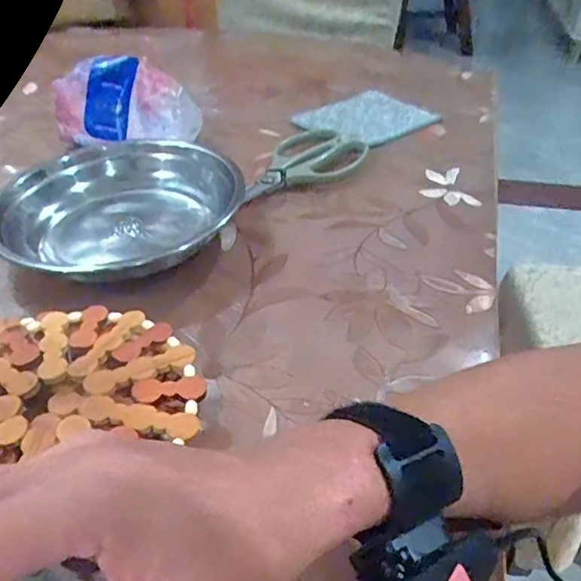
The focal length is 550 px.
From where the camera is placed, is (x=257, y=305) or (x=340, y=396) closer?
(x=340, y=396)

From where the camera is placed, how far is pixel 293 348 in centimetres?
39.3

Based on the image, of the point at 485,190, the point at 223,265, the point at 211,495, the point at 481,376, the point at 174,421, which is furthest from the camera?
the point at 485,190

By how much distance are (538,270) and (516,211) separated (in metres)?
1.172

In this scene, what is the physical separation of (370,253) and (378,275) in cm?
3.7

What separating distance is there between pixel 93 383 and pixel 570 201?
258.4 centimetres

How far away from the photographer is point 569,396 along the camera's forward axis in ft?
0.916

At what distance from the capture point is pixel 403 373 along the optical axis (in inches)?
14.82

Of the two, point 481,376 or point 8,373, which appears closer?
point 481,376

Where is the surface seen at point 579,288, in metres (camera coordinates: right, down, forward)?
(0.497, -0.003, 0.951)

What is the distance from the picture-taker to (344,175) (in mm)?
587

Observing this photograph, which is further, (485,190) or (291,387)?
(485,190)

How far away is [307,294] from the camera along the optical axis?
1.454ft

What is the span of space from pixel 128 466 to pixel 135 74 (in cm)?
55.2

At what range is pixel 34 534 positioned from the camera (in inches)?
5.74

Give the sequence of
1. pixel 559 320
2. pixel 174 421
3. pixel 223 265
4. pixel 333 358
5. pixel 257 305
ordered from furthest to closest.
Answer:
pixel 559 320 → pixel 223 265 → pixel 257 305 → pixel 333 358 → pixel 174 421

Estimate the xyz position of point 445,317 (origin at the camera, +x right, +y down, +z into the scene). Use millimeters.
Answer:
(116, 20, 415)

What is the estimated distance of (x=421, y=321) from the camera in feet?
1.351

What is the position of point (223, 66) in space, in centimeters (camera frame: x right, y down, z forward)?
(-11.4, -38.4, 95.0)

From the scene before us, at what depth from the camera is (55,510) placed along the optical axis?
0.151 m

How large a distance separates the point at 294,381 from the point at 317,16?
1106 mm

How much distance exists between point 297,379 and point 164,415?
0.096m

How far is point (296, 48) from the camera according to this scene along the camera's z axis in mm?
1376
